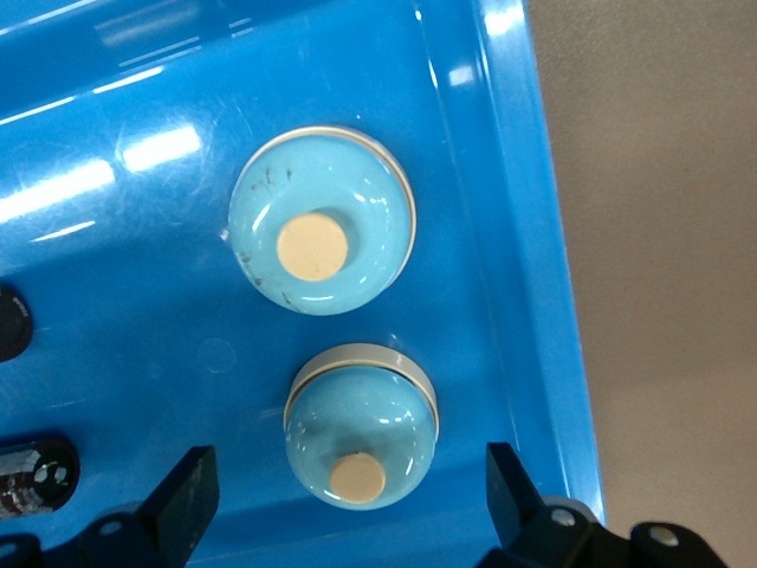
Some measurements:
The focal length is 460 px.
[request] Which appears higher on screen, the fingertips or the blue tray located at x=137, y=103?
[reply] The blue tray located at x=137, y=103
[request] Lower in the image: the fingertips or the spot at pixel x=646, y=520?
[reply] The spot at pixel x=646, y=520
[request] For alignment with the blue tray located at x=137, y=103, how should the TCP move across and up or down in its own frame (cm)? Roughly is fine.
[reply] Left: 7 cm / up: 12 cm
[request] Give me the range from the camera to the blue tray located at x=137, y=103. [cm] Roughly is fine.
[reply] Around 16 cm
